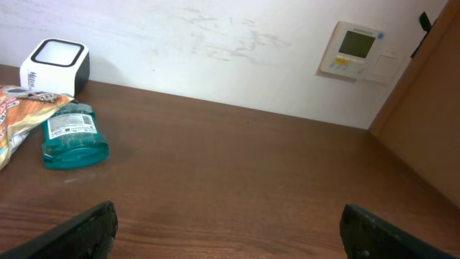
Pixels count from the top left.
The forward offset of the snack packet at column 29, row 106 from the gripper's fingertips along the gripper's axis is 0.224 meters.
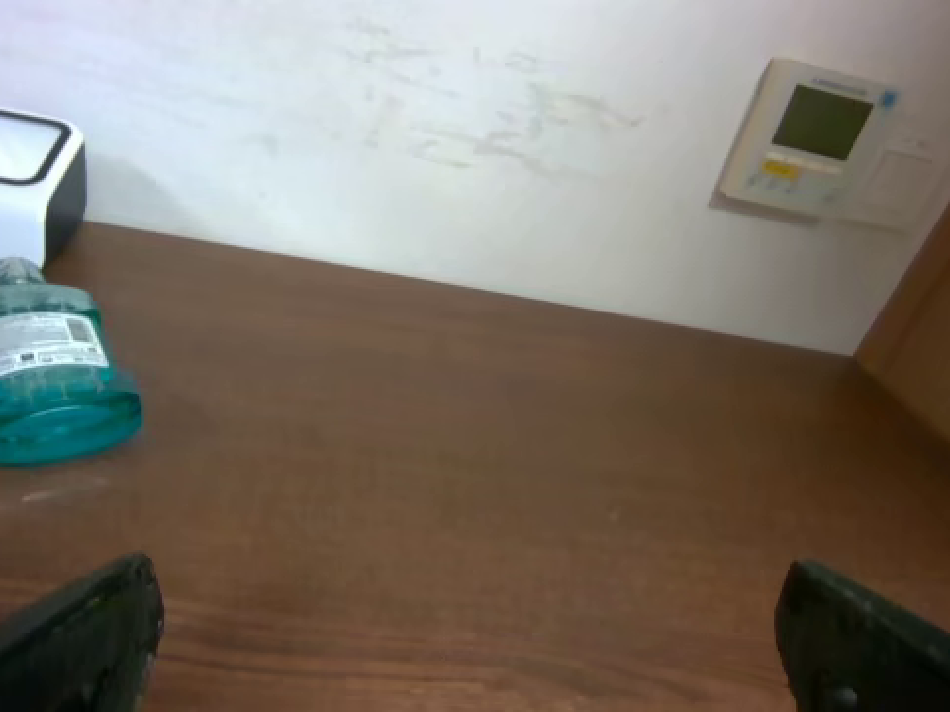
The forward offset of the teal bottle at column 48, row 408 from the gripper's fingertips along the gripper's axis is 0.196 meters.
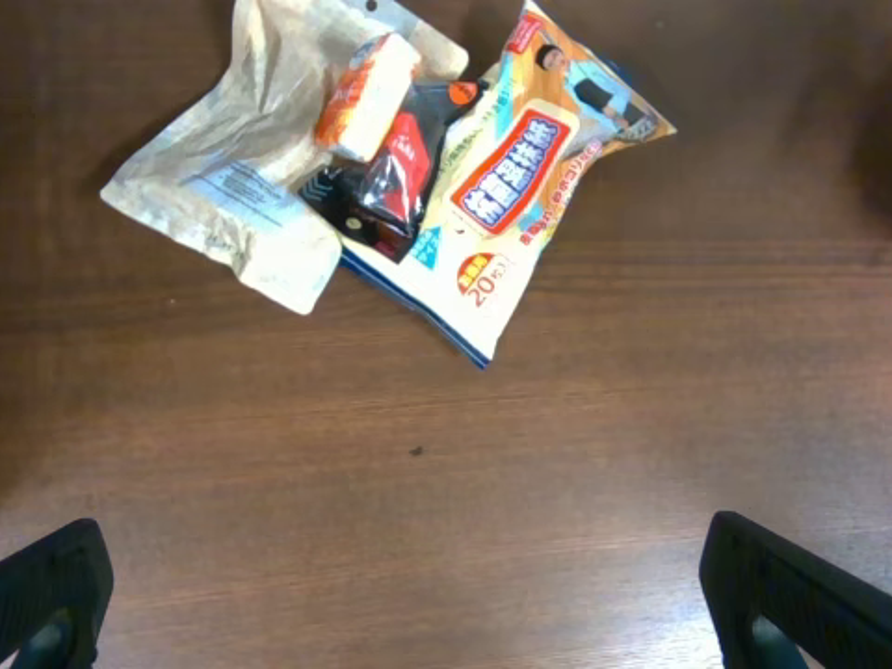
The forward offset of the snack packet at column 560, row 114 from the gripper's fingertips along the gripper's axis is 0.336 meters.
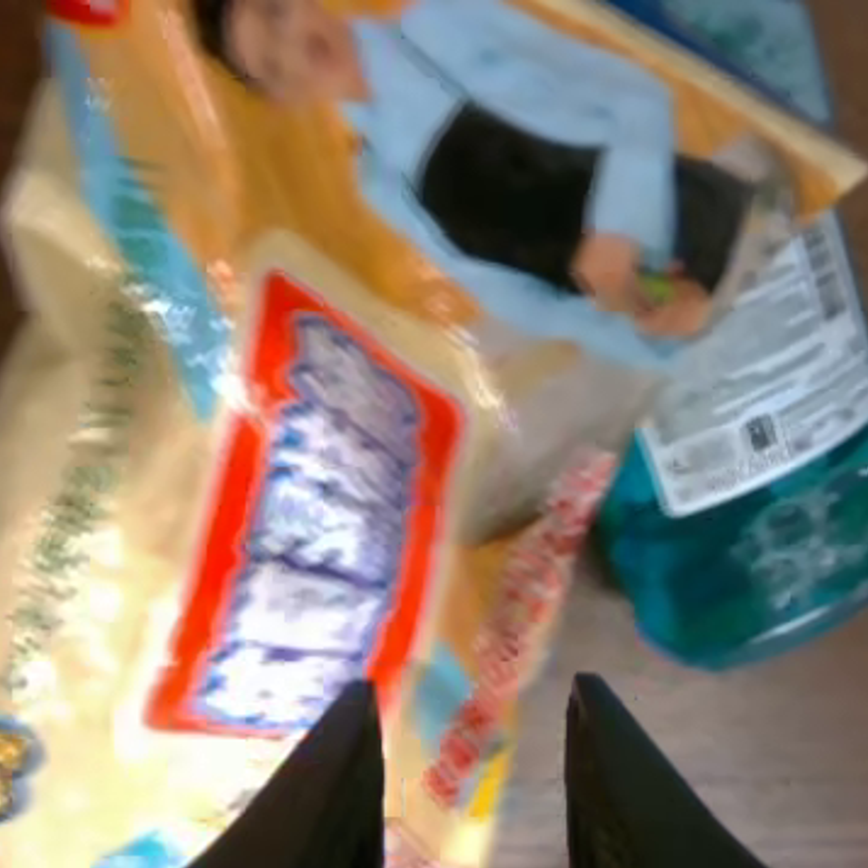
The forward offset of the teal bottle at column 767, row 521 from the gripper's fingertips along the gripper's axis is 0.070 meters.
